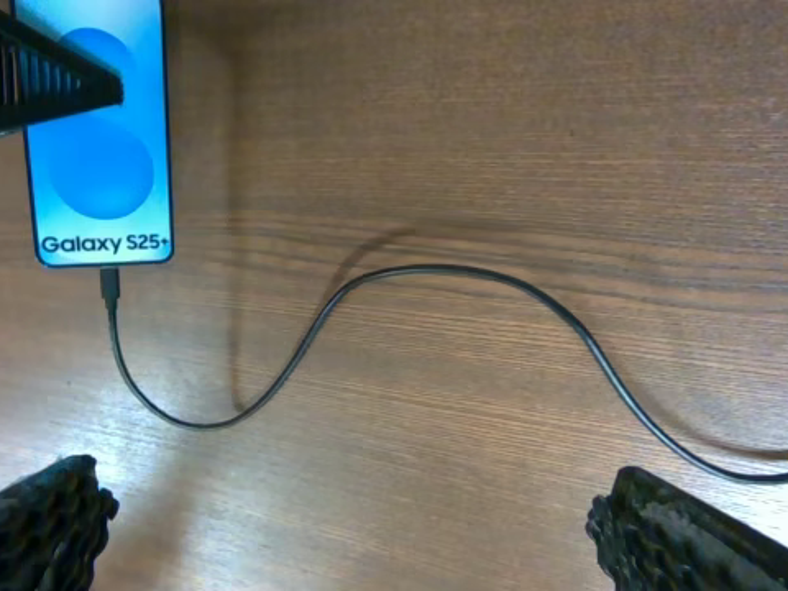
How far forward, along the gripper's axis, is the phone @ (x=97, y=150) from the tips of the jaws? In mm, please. Roughly 235 millimeters.
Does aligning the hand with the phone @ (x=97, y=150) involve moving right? No.
